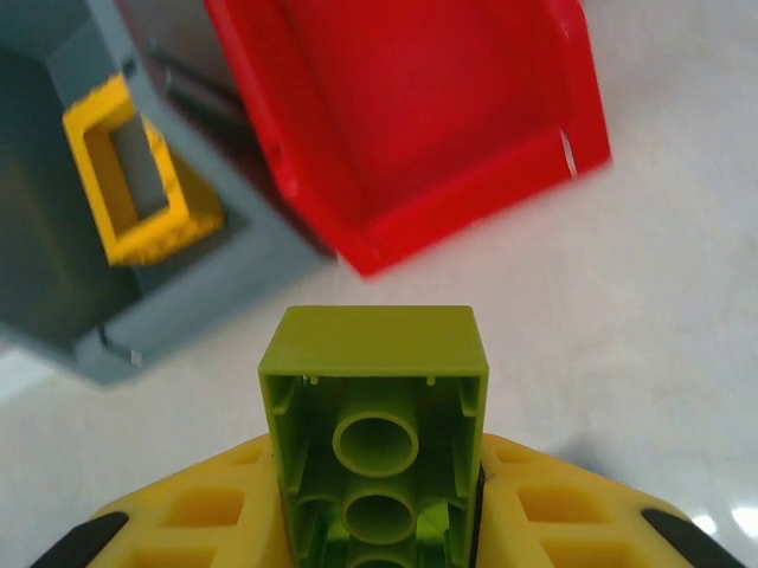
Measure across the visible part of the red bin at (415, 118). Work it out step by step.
Actual span: about 12.2 cm
Opposite edges: (263, 147), (586, 20)
Span in the image = sqrt((586 - 263)^2 + (147 - 20)^2) = 347 px
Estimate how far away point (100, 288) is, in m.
0.275
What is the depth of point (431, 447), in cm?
7.9
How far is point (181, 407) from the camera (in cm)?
29.8
